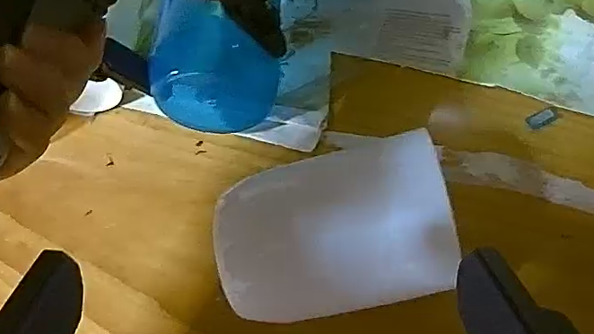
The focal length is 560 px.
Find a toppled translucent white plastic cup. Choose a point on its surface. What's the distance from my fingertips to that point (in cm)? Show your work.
Where the fingertips would meet: at (276, 259), depth ≈ 12.9 cm
Toppled translucent white plastic cup: at (354, 227), depth ≈ 19.3 cm
Ahead = object depth - fingertip depth = 19.3 - 12.9 = 6.4 cm
Right of the fingertips ≈ 2.9 cm
Down from the fingertips ≈ 0.7 cm
Distance = sqrt(ahead^2 + right^2 + down^2) = sqrt(6.4^2 + 2.9^2 + 0.7^2) = 7.1 cm
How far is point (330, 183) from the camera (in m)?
0.20
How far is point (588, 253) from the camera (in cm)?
20.3
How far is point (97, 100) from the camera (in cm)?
33.0
